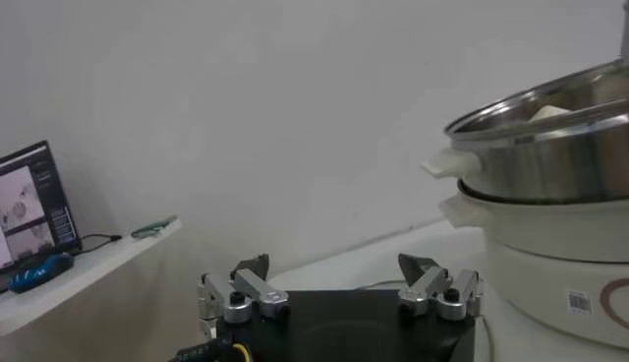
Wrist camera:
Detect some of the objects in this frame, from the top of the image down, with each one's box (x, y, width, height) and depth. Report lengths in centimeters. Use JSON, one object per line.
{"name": "white electric cooker", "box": [423, 15, 206, 333], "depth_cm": 26.2}
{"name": "stainless steel steamer pot", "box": [423, 61, 206, 143], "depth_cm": 24.2}
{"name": "green object", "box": [131, 215, 46, 24], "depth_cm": 55.8}
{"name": "white shelf", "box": [0, 219, 181, 117], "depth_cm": 34.5}
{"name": "blue computer mouse", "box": [9, 253, 65, 40], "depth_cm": 47.4}

